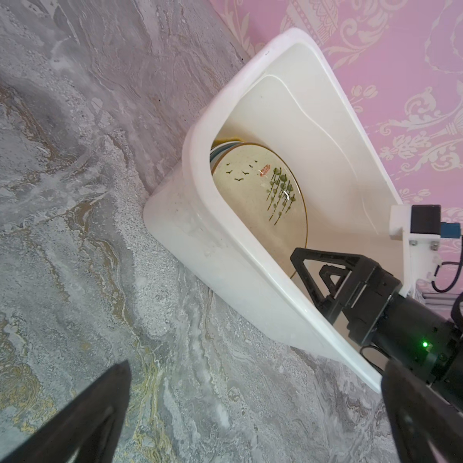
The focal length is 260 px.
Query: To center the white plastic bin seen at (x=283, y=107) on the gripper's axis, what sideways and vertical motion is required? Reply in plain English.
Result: Move the gripper 4.0 centimetres to the right and 6.7 centimetres up.
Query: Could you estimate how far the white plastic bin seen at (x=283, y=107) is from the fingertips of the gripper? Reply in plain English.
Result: Something like 30.9 centimetres.
